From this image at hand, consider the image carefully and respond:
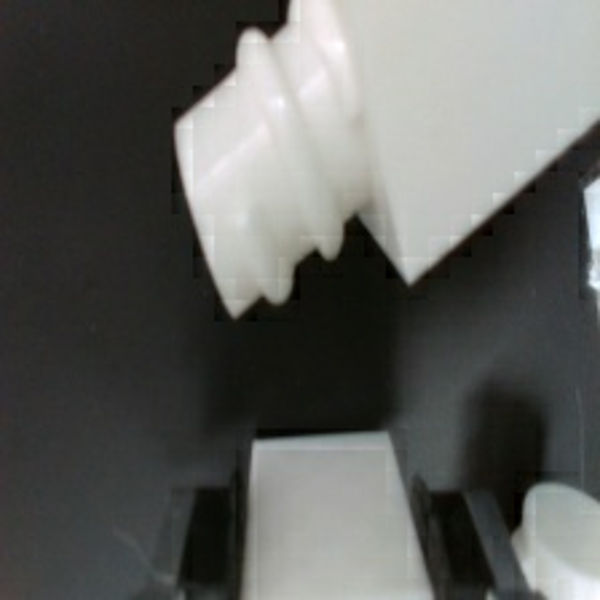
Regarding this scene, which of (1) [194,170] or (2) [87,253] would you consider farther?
(2) [87,253]

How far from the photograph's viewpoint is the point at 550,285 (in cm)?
9.8

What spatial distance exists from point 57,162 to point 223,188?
0.04 m

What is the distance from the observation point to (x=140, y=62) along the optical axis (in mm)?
81

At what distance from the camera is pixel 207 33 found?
81mm

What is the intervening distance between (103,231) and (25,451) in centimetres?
3.2

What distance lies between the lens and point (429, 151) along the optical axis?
0.06 meters

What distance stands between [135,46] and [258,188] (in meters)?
0.04

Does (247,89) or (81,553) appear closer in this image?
(247,89)

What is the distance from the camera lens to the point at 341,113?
0.06 m

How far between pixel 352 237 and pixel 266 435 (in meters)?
0.03

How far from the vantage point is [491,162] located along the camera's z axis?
59mm

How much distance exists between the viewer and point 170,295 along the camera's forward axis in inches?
3.48

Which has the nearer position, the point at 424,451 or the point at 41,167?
the point at 41,167

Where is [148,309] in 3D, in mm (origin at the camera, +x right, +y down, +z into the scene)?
(-32, 2, 88)

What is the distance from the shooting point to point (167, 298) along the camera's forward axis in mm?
88

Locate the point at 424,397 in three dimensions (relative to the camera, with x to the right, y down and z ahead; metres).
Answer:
(0.028, 0.014, 0.099)

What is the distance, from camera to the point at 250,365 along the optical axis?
0.305ft

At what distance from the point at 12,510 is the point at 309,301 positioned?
69 mm

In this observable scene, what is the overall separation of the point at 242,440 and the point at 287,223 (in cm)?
4.0

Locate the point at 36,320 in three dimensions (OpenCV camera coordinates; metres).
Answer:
(-0.054, 0.003, 0.086)
